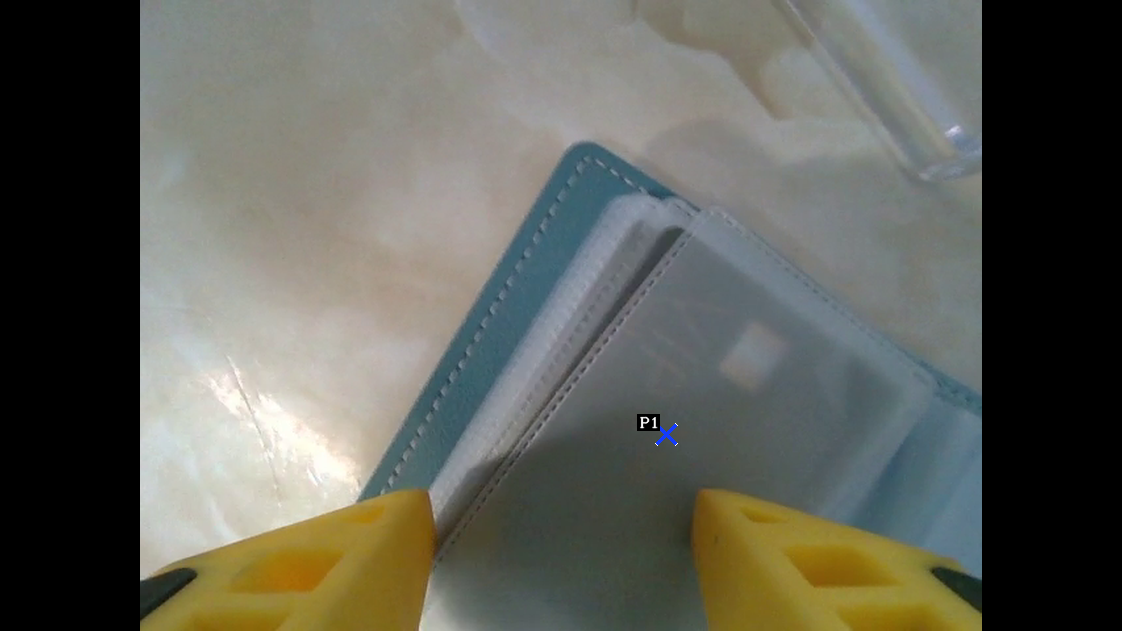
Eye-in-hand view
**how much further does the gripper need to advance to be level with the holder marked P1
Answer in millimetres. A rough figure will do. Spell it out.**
Five millimetres

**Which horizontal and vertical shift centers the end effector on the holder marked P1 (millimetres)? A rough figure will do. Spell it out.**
Eighteen millimetres right and fourteen millimetres up

